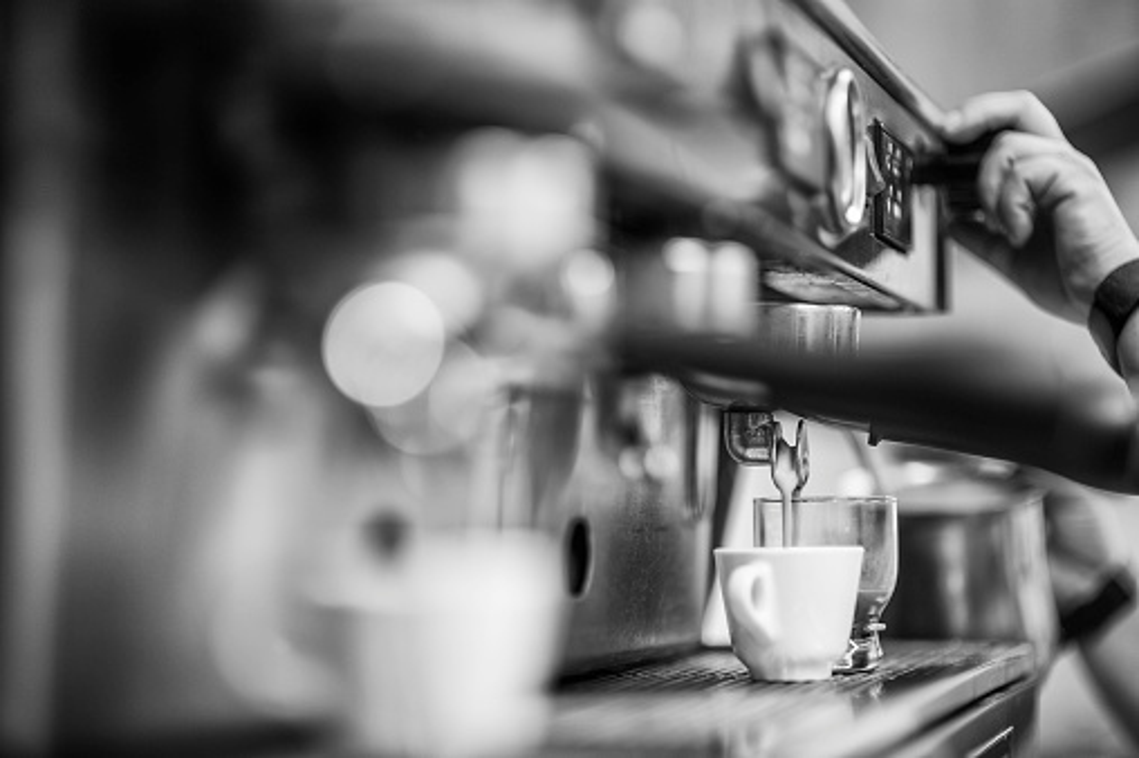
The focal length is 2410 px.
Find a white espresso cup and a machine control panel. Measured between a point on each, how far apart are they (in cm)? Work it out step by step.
White espresso cup: at (790, 606), depth ~ 103.1 cm
Machine control panel: at (893, 189), depth ~ 117.7 cm
Difference in the image plane ~ 20.0 cm
Depth difference = 117.7 - 103.1 = 14.6 cm
Straight-line distance = sqrt(difference in the image plane**2 + depth difference**2) = sqrt(20.0**2 + 14.6**2) = 24.8 cm
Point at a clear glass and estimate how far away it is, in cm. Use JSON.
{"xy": [846, 532], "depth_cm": 113.0}
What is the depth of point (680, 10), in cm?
95.8
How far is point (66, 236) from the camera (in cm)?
78.5
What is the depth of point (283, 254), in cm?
83.2
